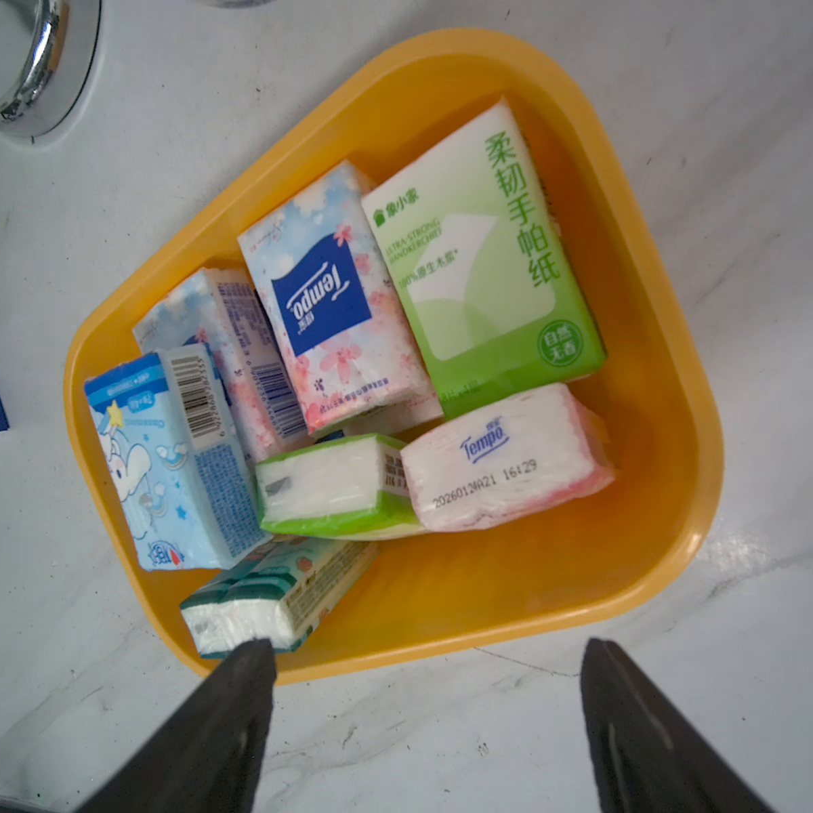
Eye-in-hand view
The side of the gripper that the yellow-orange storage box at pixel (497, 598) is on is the right.
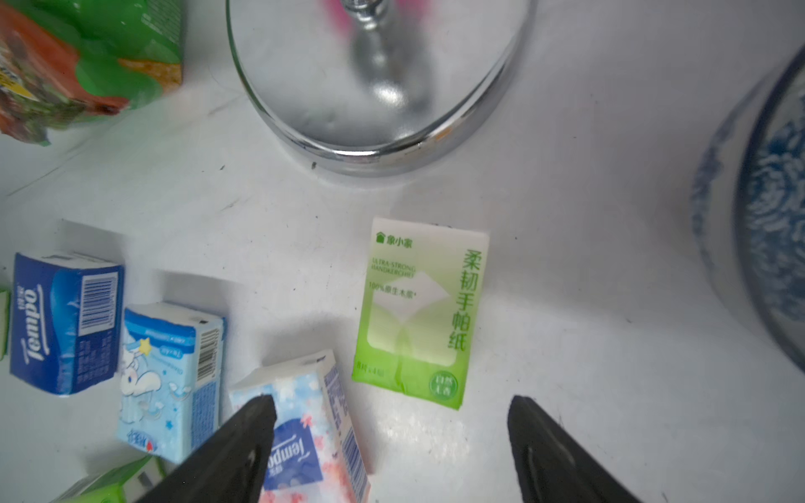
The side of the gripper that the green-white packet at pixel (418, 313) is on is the right.
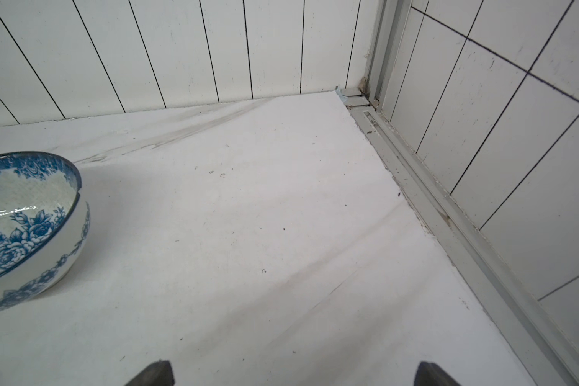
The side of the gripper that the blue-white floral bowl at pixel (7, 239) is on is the left.
